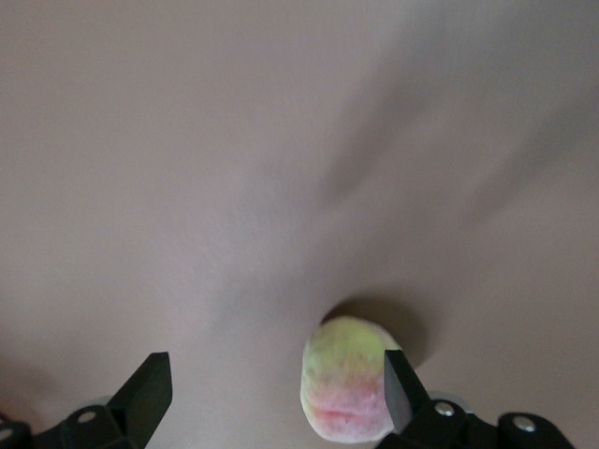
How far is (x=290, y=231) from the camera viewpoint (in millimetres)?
248

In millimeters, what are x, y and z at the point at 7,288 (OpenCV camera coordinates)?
(-286, 61, 349)

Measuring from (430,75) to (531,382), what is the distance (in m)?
0.213

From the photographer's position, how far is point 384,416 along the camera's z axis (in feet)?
0.687

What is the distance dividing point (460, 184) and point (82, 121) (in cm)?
25.6

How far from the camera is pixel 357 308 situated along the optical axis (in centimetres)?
25.5

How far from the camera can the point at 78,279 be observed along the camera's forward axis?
319 mm

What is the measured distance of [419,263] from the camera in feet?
0.765

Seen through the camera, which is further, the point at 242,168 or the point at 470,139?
the point at 242,168

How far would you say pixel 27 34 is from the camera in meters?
0.240

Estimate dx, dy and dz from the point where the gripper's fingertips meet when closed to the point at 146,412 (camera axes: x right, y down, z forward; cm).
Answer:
(-4.3, 0.5, -3.9)

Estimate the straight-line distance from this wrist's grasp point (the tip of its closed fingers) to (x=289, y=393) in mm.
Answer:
163

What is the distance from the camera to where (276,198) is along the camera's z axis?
241 millimetres

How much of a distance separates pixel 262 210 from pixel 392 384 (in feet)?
0.478

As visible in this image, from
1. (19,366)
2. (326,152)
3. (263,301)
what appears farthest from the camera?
(19,366)

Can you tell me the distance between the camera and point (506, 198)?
0.205 m

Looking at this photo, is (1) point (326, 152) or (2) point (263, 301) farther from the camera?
(2) point (263, 301)

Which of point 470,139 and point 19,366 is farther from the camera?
point 19,366

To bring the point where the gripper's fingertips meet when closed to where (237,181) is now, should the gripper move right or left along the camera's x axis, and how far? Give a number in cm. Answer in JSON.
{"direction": "left", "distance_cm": 3.3}

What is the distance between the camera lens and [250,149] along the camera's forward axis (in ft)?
0.763

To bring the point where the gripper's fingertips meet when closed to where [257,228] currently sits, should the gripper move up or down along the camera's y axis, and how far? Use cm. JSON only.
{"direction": "up", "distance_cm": 5.8}

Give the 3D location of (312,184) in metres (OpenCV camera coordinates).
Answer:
(0.007, -0.026, 0.231)

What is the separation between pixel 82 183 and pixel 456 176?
267mm

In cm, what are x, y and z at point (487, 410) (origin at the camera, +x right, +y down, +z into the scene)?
(13.4, 13.4, 26.0)

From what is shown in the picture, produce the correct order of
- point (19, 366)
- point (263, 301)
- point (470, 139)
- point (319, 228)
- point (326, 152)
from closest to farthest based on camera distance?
point (470, 139) < point (326, 152) < point (319, 228) < point (263, 301) < point (19, 366)

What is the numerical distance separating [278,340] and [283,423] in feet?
0.304

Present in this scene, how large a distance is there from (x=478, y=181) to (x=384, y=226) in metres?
0.060
